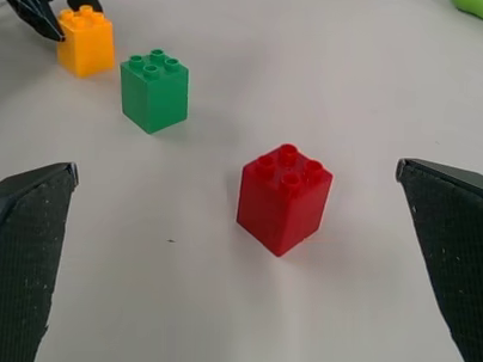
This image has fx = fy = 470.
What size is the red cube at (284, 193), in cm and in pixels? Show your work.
Real span ≈ 5.0 cm
Endpoints: (250, 232), (314, 160)
Apparent span = √((314 - 250)² + (232 - 160)²) = 96 px
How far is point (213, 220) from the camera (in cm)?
25.1
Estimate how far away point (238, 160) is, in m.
0.294
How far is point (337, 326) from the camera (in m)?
0.204
